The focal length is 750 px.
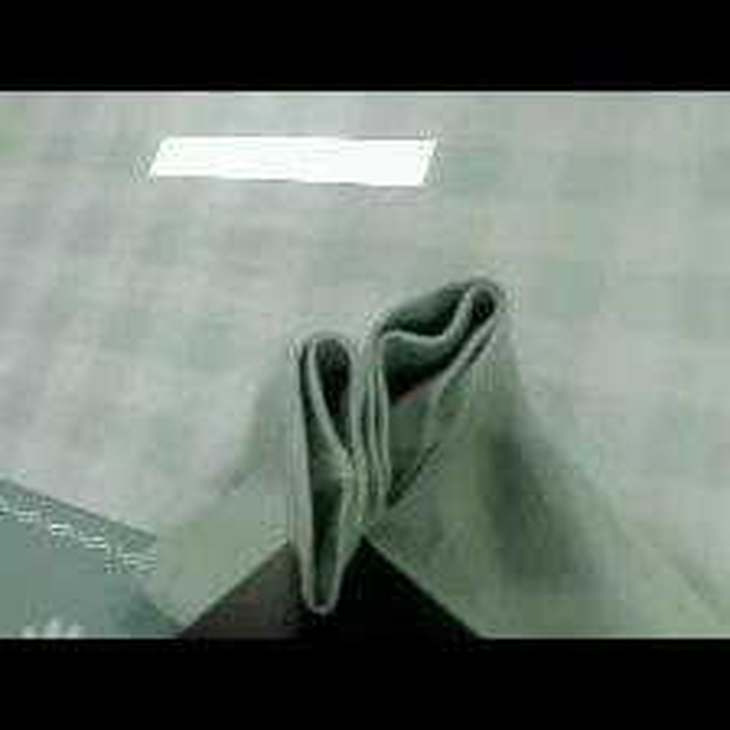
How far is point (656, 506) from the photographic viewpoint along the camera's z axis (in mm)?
352

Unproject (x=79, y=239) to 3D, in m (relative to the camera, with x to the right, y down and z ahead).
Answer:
(-0.175, -0.124, 0.553)

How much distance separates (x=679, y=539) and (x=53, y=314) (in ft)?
1.390

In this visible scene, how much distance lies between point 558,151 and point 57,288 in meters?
0.353

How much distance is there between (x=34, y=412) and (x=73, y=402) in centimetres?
3.3

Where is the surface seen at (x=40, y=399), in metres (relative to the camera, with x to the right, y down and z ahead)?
(-0.190, -0.006, 0.514)

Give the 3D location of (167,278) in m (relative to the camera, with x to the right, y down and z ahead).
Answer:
(-0.101, -0.087, 0.506)

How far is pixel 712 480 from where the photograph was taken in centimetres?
34.7

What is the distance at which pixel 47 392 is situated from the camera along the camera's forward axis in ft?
1.686

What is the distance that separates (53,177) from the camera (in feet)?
1.934

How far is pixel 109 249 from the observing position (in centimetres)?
53.7

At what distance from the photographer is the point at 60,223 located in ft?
1.864

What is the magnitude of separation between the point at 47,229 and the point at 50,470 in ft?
0.650

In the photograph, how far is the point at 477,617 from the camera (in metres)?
0.357

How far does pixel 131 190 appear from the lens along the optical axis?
550 millimetres

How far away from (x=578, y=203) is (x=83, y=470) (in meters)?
0.338

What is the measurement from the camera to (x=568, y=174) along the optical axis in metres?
0.423
